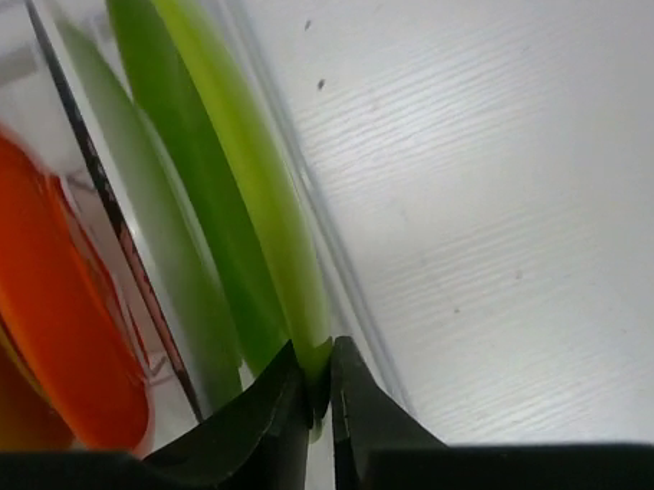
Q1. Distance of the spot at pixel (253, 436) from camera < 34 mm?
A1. No

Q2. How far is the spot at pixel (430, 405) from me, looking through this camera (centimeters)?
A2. About 29.8 cm.

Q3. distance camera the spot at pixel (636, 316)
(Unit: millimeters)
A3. The depth is 297 mm.

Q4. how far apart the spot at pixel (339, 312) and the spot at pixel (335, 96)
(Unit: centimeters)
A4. I'd say 11.0 cm.

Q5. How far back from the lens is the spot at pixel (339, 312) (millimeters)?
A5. The depth is 294 mm.

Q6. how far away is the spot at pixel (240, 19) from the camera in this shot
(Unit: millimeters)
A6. The spot at pixel (240, 19) sits about 288 mm away.

